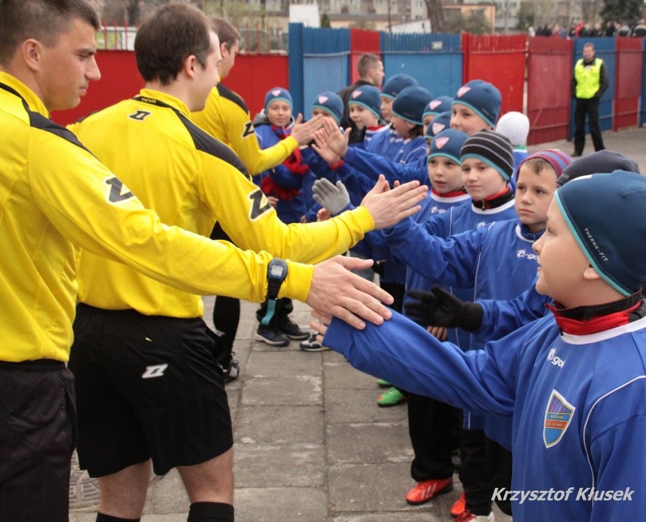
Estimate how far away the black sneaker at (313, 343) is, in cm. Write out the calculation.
Edge pixels: (299, 347), (328, 348)
Real size across the line of sight ≈ 23.8 cm
Size in the image = √((328 - 299)² + (348 - 347)²) = 29 px
Focal length ≈ 790 px
Distance = focal length × real size / size in the image = 790 × 23.8 / 29 = 648.3 cm
